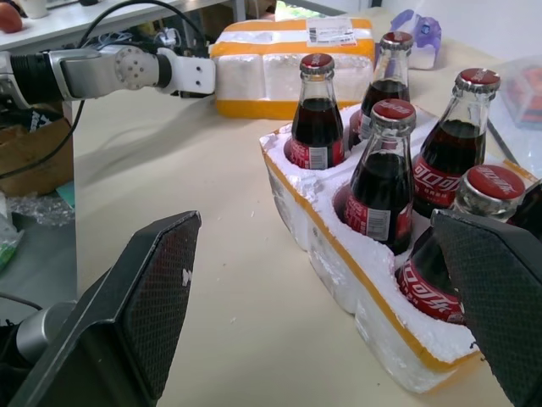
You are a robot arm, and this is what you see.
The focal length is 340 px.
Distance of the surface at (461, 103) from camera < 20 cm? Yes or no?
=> no
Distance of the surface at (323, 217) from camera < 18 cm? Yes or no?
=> no
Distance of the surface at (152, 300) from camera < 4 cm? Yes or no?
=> no
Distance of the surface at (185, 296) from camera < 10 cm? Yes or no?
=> yes
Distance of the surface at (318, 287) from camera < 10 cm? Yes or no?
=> no
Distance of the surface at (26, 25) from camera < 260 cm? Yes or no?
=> yes
